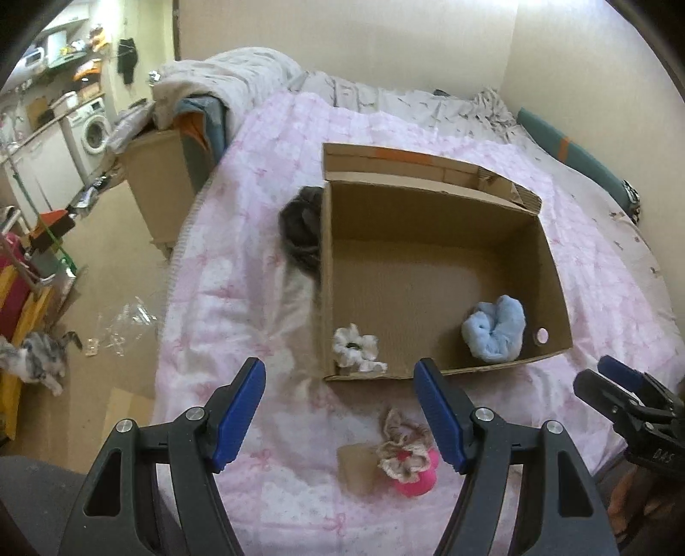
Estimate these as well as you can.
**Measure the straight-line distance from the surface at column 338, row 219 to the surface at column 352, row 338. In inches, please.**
about 5.4 inches

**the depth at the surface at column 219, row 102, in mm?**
about 370 millimeters

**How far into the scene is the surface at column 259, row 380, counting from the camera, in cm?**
about 10.6 centimeters

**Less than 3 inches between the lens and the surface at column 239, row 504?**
no

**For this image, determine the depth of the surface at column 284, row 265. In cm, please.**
about 35.2 centimeters

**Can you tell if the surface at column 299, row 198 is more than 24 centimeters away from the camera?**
yes

